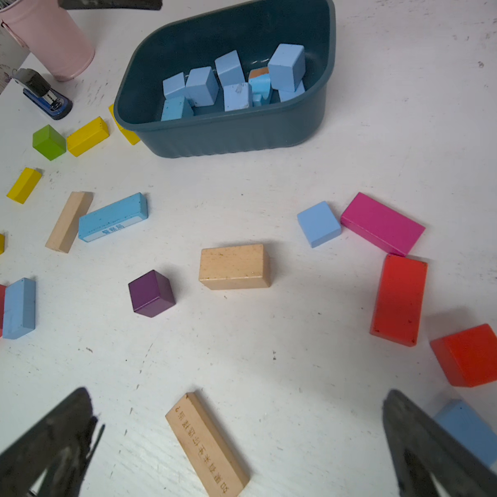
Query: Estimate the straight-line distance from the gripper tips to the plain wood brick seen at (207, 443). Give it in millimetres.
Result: Around 149 millimetres
